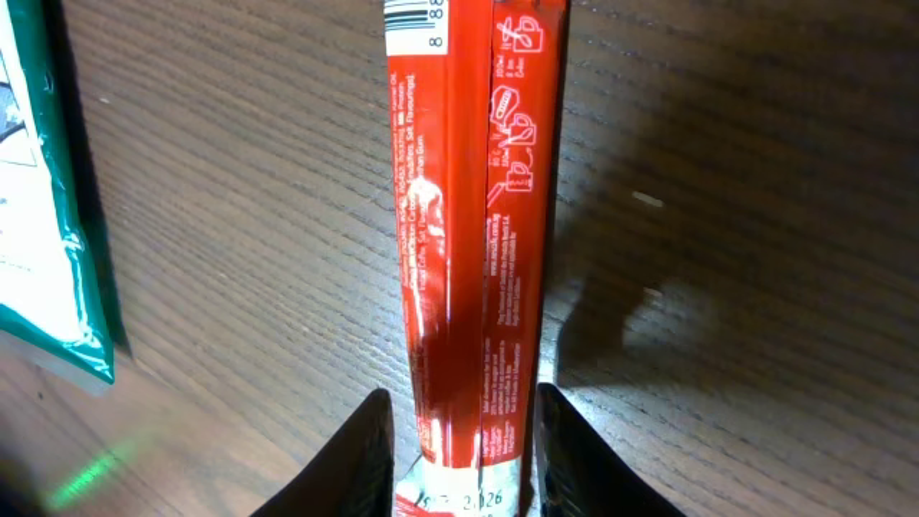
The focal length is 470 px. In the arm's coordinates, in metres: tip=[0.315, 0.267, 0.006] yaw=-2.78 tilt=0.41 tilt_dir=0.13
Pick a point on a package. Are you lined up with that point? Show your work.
Package: at (474, 49)
Where the gripper would land: (454, 427)
Offset right in the picture: about 0.003 m
Offset up in the picture: about 0.070 m
Picture right, in the arm's axes = (cos(yaw), sin(yaw)) = (cos(-2.78), sin(-2.78)) = (-0.935, -0.354)
Picture up, in the arm's axes = (-sin(yaw), cos(yaw)) = (0.354, -0.935)
Move = offset right * picture right + offset up * picture up = 0.003 * (-0.935, -0.354) + 0.070 * (0.354, -0.935) = (0.022, -0.067) m
Goal = tip + move = (0.315, 0.267) + (0.022, -0.067) = (0.337, 0.200) m
Length of the move = sqrt(0.022^2 + (-0.067)^2) = 0.071 m
Lined up (within 0.02 m)? 0.071 >= 0.02, so no
